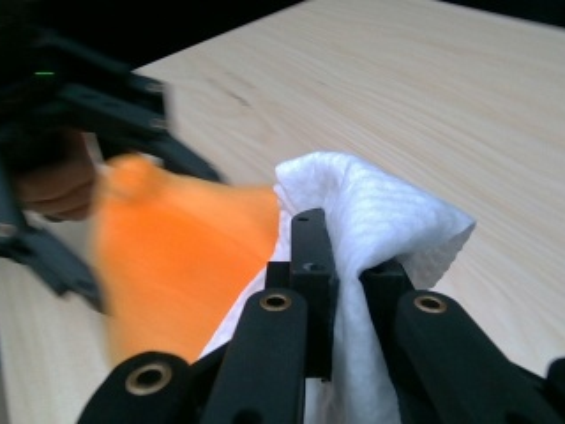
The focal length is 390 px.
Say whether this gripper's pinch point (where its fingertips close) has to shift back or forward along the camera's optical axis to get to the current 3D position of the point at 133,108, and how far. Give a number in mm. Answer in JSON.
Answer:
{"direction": "forward", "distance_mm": 59}

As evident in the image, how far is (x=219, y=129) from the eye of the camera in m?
0.377

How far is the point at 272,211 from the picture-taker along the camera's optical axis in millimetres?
129

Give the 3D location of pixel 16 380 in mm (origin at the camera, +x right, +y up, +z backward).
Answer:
(-153, -97, -223)

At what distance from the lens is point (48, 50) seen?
0.170m

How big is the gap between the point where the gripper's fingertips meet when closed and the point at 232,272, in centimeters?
3.0

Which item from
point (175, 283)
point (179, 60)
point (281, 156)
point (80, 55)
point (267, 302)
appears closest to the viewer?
point (267, 302)

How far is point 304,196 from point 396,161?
0.696 feet

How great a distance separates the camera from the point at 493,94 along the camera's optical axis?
0.351 m

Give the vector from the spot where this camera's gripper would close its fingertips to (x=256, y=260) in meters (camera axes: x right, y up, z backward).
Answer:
(-0.019, -0.008, -0.006)

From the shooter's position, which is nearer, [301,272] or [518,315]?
[301,272]

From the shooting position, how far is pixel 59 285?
130 mm

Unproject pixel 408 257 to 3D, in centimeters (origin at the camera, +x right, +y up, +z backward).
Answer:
(3.0, -1.1, -8.9)

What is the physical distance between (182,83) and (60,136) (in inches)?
11.43

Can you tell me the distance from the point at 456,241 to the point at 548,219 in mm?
196

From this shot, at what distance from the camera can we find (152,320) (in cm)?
11.2

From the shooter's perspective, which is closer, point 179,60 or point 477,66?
point 477,66

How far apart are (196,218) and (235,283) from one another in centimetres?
2.6

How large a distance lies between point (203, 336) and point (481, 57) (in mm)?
425

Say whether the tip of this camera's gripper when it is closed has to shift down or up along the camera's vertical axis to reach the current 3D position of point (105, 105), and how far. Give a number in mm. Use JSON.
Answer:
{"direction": "up", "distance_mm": 53}

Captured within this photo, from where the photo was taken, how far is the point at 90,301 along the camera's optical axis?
5.01 inches

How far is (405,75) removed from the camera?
398 mm

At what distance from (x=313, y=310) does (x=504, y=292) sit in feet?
0.612

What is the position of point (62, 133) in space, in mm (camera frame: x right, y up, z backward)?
(-111, 40, -196)

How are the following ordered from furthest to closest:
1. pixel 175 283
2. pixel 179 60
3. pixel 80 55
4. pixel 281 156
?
pixel 179 60
pixel 281 156
pixel 80 55
pixel 175 283

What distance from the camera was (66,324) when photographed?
24.5 centimetres

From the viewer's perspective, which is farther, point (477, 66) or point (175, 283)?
point (477, 66)
